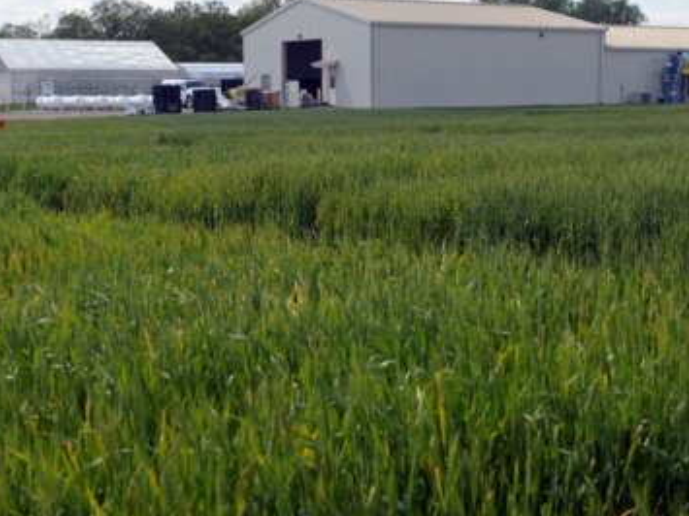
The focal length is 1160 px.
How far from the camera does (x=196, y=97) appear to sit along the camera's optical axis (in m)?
45.2

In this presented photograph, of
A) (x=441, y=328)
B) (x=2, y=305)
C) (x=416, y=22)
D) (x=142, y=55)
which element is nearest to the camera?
(x=441, y=328)

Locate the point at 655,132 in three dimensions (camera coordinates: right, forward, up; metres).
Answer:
(4.22, 15.91, 1.70)

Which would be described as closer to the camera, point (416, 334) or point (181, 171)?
point (416, 334)

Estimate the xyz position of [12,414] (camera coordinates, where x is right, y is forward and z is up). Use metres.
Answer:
(-0.70, 2.44, -0.33)

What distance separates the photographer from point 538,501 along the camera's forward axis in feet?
7.02

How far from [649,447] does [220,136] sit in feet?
49.8

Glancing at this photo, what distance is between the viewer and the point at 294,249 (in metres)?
4.99

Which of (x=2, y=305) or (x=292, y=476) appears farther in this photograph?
(x=2, y=305)

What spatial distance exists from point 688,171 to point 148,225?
11.1ft

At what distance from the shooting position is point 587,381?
2.55 meters

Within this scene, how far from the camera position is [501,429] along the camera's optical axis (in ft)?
7.43

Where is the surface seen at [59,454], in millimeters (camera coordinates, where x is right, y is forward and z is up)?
(-509, 2057, -351)

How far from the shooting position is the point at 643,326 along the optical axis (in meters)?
3.04

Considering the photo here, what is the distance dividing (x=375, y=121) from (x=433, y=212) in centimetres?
1896

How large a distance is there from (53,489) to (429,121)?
875 inches

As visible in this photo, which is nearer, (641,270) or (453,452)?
(453,452)

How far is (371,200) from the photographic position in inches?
266

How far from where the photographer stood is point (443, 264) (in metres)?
4.16

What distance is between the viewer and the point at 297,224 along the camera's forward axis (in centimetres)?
705

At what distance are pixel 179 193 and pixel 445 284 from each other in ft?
14.0

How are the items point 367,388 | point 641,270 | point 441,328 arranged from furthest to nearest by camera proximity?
point 641,270
point 441,328
point 367,388

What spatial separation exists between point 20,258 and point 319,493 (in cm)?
347
